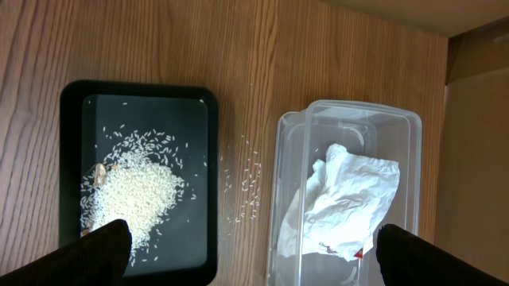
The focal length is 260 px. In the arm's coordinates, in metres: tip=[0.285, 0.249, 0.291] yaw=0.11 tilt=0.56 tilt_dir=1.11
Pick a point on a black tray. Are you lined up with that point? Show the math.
Black tray: pixel (172, 110)
Where the gripper would land: (189, 168)
Offset right in the image ≈ -0.025 m
Offset up in the image ≈ 0.084 m
Image right, in the arm's axes = (cos(yaw), sin(yaw)) = (cos(0.11), sin(0.11)) = (0.994, 0.110)
Image up, in the arm's axes = (-sin(yaw), cos(yaw)) = (-0.110, 0.994)
Move = offset right · image right + offset up · image up = -0.025 · (0.994, 0.110) + 0.084 · (-0.110, 0.994) = (-0.034, 0.081) m
Goal = tip + move = (0.285, 0.249) + (-0.034, 0.081) = (0.251, 0.330) m
Distance to move = √((-0.034)² + 0.081²) = 0.088 m
Lined up (within 0.02 m)? 0.088 ≥ 0.02, so no
